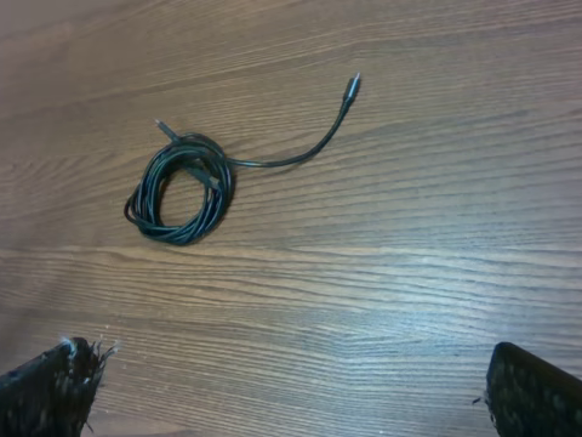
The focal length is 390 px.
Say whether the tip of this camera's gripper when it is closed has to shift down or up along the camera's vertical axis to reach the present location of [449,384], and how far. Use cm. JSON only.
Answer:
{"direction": "down", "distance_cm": 8.7}

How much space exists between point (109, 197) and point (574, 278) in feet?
1.527

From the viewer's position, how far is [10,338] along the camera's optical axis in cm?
45.4

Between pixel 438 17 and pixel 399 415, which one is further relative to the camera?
pixel 438 17

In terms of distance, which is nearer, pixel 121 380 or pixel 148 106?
pixel 121 380

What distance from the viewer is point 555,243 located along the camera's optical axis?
0.944 feet

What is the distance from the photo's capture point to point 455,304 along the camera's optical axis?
0.984 ft

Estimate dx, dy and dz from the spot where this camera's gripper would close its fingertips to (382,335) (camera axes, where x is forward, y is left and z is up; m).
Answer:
(0.217, -0.071, -0.059)

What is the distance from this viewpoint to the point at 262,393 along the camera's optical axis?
332 mm

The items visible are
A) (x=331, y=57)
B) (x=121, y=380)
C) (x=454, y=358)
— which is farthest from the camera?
(x=331, y=57)

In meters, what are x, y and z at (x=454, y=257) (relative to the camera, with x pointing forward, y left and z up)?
(0.311, -0.130, -0.031)

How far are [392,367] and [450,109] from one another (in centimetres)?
22.8

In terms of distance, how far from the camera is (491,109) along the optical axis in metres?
0.337

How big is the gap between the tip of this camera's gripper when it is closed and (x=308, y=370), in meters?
0.247

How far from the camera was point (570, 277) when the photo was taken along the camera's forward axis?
27.8 centimetres

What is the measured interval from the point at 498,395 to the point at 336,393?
240mm

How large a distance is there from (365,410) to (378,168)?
0.667 ft

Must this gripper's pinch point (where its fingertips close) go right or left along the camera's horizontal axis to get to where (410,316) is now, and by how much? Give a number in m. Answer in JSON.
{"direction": "right", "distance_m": 0.093}

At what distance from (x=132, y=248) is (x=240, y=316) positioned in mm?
156

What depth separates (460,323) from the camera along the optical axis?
11.59 inches

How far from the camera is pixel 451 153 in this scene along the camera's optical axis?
33.8cm

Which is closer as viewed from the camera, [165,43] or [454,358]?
[454,358]

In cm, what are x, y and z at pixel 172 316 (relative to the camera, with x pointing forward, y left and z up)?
(38.7, 11.5, -9.5)

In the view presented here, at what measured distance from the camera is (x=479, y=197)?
31.8 cm

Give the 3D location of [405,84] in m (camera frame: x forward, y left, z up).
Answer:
(0.376, -0.111, 0.129)

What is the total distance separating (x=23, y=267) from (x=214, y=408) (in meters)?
0.314

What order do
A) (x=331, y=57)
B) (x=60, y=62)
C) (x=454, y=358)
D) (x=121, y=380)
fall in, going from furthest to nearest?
(x=60, y=62)
(x=331, y=57)
(x=121, y=380)
(x=454, y=358)
